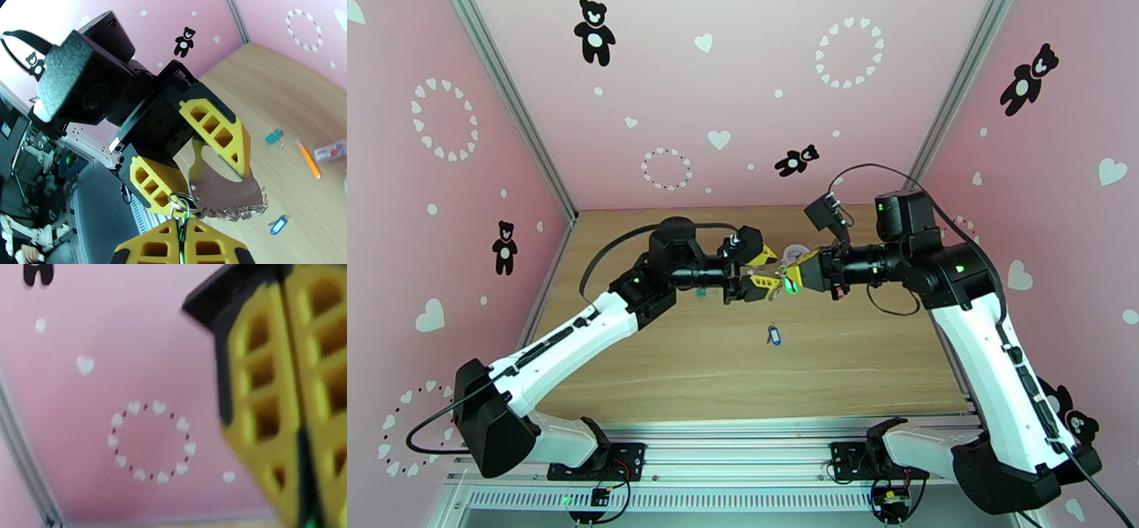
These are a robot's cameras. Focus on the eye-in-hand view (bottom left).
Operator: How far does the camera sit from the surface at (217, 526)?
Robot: 646 mm.
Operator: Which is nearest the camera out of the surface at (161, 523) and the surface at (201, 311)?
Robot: The surface at (201, 311) is closer.
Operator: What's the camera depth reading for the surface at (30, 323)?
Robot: Close to 682 mm.
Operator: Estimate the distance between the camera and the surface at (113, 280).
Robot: That's 619 mm.
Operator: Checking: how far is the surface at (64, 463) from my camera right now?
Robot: The surface at (64, 463) sits about 792 mm away.
